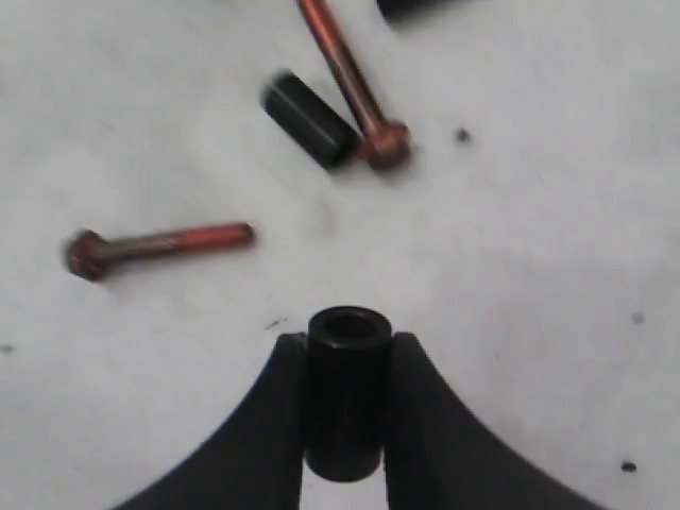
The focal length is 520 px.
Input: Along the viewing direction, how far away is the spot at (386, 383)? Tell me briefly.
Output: Depth: 10 cm.
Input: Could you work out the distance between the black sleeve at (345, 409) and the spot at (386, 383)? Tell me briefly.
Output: The distance is about 1 cm.
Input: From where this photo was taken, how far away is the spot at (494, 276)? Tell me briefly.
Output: I'd estimate 18 cm.
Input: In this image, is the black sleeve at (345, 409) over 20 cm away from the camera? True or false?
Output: False.
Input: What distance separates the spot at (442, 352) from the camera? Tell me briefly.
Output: Roughly 19 cm.
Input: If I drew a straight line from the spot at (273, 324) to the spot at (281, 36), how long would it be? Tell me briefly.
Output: roughly 11 cm
